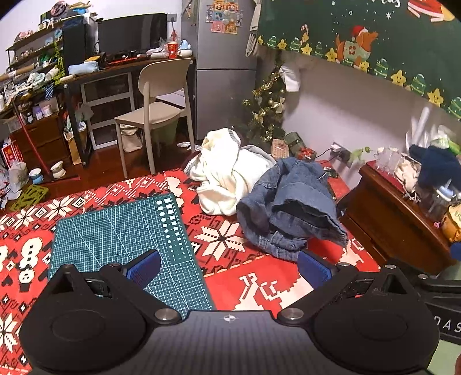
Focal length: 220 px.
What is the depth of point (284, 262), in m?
0.355
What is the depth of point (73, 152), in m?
1.362
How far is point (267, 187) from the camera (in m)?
0.365
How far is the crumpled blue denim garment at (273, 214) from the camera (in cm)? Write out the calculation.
Physical size ≈ 15.6 cm
Edges: (240, 226), (332, 196)
Apparent size = √((332 - 240)² + (226 - 196)²) = 97 px
Depth = focal length × physical size / apparent size = 220 × 15.6 / 97 = 35.4 cm
